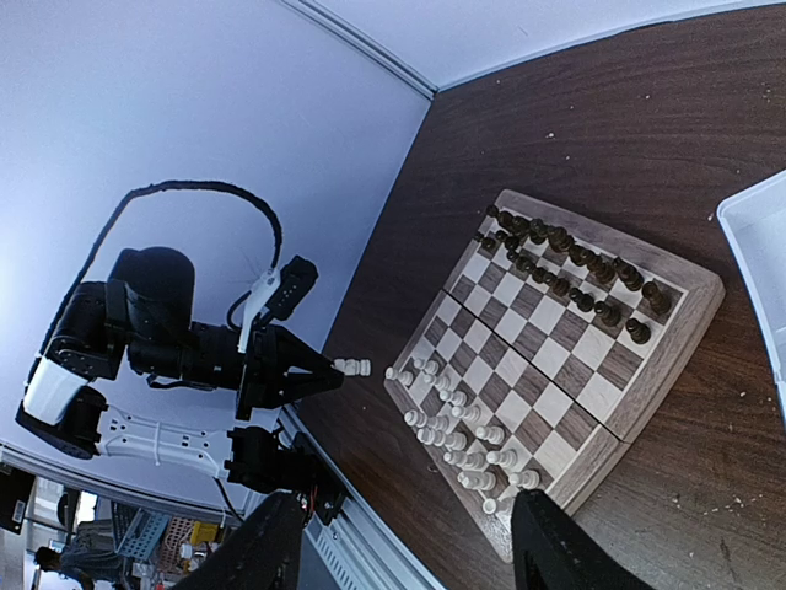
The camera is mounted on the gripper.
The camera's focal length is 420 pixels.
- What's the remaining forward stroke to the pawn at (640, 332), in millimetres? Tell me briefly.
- I'd say 176 mm.
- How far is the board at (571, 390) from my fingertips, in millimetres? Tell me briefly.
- 266 mm in a straight line.
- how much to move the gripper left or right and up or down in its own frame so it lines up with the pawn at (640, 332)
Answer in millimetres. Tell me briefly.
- Move 177 mm right and 50 mm down.
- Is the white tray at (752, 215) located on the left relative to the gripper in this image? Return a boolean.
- false
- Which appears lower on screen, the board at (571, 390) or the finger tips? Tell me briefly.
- The finger tips are lower in the picture.
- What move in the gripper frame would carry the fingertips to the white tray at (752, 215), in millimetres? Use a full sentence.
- It's 273 mm right, 45 mm up and 182 mm forward in the gripper's frame.
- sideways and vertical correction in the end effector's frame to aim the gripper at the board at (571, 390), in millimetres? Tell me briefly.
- Move 139 mm right and 114 mm down.
